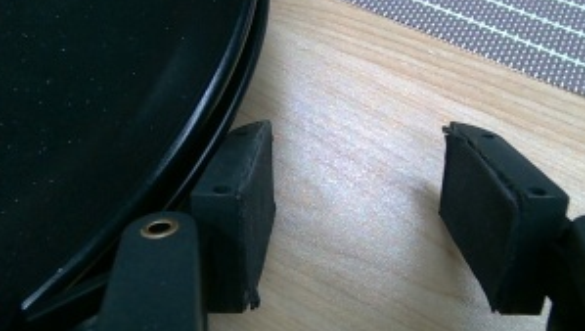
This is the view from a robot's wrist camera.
Determine whether the point at x=370, y=100 is positioned at a distance of less than 20 centimetres from the camera. (Y/N)
Y
distance camera the point at x=460, y=20
about 13.6 centimetres
Is the point at x=552, y=155 nearer the camera than the point at x=141, y=245 is? (Y/N)
N
